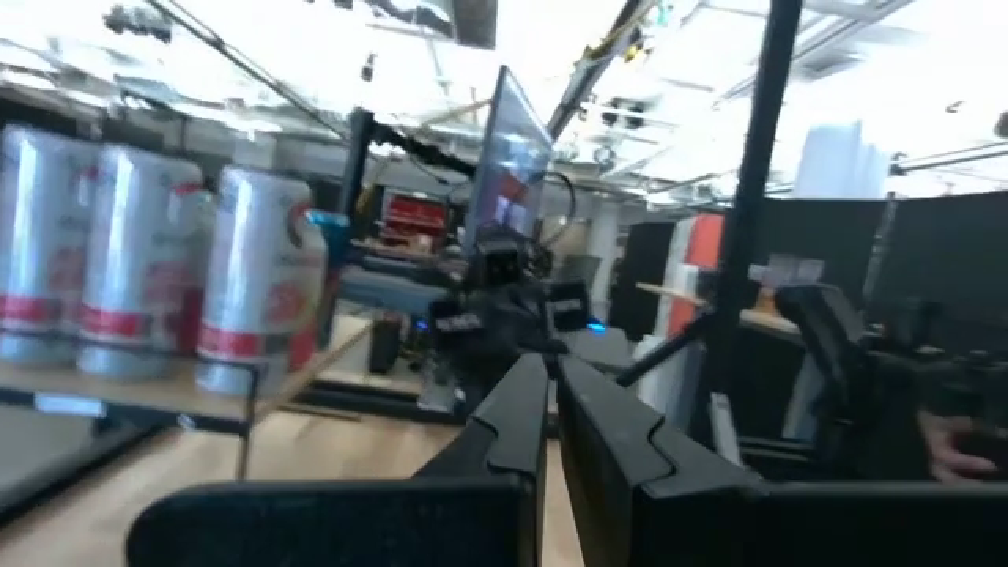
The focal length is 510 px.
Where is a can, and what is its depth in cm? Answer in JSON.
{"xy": [48, 167], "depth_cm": 31.9}
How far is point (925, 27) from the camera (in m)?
3.338
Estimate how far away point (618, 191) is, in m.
4.796
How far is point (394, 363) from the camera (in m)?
3.818
